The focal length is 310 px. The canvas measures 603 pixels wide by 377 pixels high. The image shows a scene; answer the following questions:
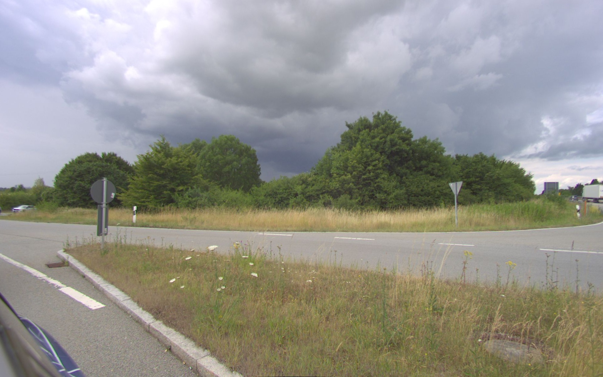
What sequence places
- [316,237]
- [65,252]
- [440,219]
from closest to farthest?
[65,252], [316,237], [440,219]

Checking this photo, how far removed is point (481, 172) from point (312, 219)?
25.5 metres

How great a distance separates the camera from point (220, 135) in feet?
112

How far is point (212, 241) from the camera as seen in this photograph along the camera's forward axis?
10.4 meters

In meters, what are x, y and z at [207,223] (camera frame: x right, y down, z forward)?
(-4.95, 1.94, 17.39)

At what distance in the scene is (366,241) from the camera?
10.4 meters

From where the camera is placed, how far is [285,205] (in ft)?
86.6

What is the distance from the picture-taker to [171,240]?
10.5m

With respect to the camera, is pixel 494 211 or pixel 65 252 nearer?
pixel 65 252

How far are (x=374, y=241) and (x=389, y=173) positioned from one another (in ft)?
68.2

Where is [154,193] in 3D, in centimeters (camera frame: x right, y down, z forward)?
(-1248, 50, 2751)

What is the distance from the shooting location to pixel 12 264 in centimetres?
662

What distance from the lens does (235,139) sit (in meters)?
34.8

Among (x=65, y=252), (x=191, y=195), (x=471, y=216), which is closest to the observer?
(x=65, y=252)

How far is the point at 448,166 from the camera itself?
29584 mm

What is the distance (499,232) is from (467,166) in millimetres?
24088

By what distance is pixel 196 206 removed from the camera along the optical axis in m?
25.0

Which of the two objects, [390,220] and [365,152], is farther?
[365,152]

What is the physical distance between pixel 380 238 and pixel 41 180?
300 ft

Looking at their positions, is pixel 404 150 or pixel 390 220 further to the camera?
pixel 404 150

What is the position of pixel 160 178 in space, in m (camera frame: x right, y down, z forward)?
(-11.54, -0.75, 26.59)

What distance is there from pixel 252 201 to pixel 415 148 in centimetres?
1626

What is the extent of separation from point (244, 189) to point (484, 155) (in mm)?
26258
